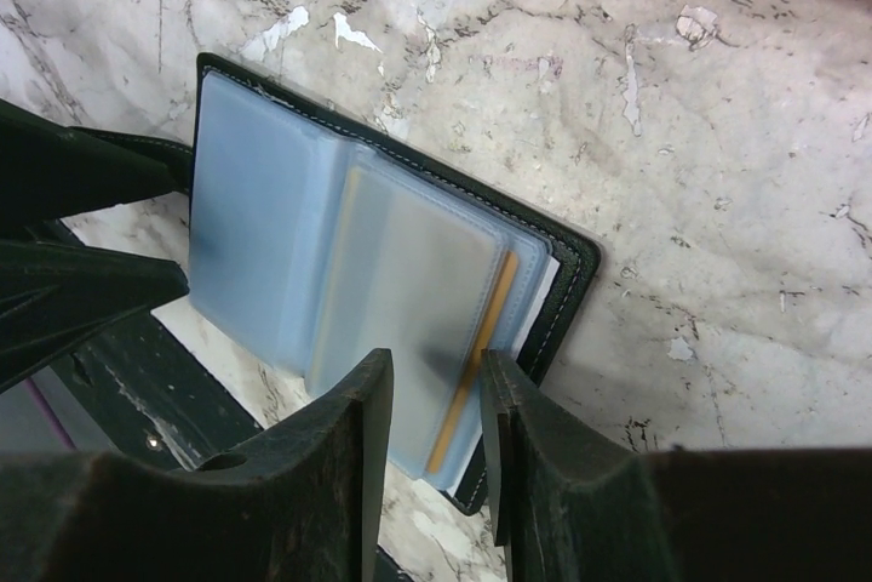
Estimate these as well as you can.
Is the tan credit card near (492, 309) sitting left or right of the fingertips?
right
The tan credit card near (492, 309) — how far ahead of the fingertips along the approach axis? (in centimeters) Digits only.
0.9
